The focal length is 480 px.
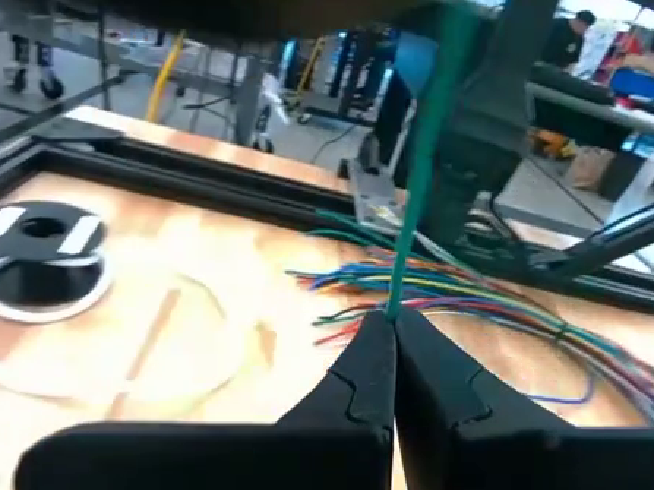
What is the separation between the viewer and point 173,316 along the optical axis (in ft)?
0.995

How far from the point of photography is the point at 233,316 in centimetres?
31.8

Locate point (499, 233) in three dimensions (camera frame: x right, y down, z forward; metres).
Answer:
(0.181, -0.012, 0.488)

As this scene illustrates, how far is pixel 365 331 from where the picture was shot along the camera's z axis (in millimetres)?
91

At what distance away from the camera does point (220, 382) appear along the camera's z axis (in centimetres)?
26.7

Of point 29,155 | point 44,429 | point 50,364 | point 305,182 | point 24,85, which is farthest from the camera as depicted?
point 24,85

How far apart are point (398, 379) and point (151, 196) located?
38.6 centimetres

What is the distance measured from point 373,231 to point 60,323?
0.870 feet

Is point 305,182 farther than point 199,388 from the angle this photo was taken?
Yes

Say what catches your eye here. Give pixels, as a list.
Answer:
- teal-green cord (423, 173)

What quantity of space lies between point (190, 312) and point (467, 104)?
0.281 meters

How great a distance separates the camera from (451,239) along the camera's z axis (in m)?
0.461

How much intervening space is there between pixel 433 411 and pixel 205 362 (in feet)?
0.758

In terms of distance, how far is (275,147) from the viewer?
9.031ft

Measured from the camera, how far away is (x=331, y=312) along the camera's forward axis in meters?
0.351

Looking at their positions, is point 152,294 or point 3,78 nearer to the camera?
point 152,294

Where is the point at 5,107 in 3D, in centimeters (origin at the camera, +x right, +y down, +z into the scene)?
(-150.9, -64.6, 228.8)

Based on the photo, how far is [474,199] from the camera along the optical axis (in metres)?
0.448
